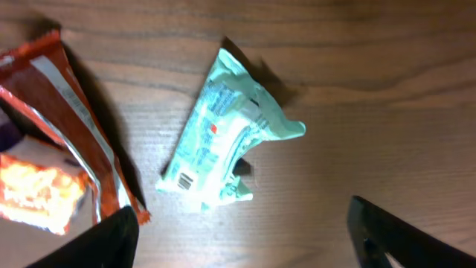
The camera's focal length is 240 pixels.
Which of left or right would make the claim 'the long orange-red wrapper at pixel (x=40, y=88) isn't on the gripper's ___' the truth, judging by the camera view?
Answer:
right
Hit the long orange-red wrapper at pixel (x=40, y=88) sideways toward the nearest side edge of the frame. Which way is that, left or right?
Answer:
left
